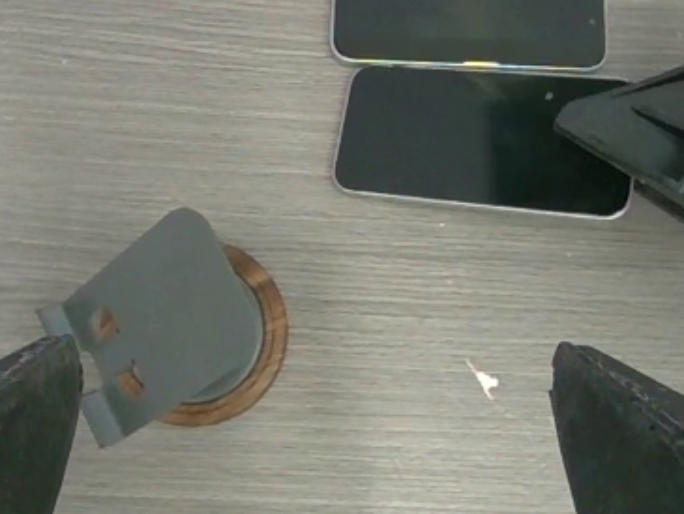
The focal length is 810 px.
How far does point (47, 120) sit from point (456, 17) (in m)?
0.22

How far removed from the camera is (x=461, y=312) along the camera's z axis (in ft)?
1.36

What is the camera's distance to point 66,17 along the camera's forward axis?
435mm

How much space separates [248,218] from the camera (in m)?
0.42

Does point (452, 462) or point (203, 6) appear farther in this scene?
point (203, 6)

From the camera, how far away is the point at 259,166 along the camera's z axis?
425 millimetres

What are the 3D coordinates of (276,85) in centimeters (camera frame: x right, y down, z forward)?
(-3.5, -9.2, 43.2)

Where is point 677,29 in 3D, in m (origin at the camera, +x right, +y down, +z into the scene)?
(0.183, -0.125, 0.444)

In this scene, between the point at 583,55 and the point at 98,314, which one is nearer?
the point at 98,314

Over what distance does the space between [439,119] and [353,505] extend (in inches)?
7.92

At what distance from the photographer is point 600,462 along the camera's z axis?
124 mm

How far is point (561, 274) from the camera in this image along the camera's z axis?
420 millimetres

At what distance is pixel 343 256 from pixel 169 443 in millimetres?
128

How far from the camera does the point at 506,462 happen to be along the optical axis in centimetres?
40.4

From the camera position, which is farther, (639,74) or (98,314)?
(639,74)

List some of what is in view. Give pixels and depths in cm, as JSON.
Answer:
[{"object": "grey phone stand", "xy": [171, 317], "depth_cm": 33.2}, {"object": "table", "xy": [98, 29], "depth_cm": 43.5}]

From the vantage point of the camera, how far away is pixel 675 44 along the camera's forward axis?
44.3 cm

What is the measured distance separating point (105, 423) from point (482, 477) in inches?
7.25
